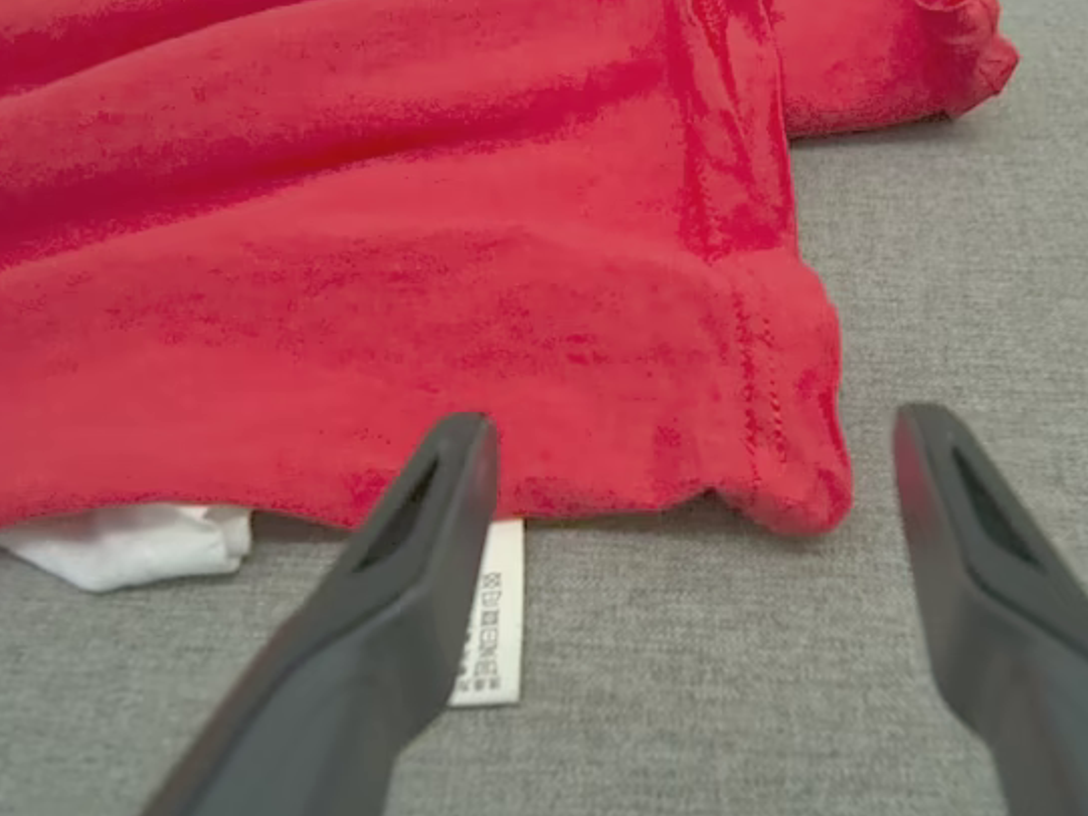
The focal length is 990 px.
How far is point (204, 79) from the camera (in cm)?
20.9
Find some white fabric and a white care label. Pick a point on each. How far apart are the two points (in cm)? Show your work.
White fabric: pixel (117, 547), depth: about 16.5 cm
White care label: pixel (501, 682), depth: about 15.2 cm
Difference in the image plane: about 6.9 cm
Depth difference = 16.5 - 15.2 = 1.3 cm
Distance = sqrt(difference in the image plane^2 + depth difference^2) = sqrt(6.9^2 + 1.3^2) = 7.0 cm
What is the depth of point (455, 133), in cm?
22.4
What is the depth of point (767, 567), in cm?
16.5
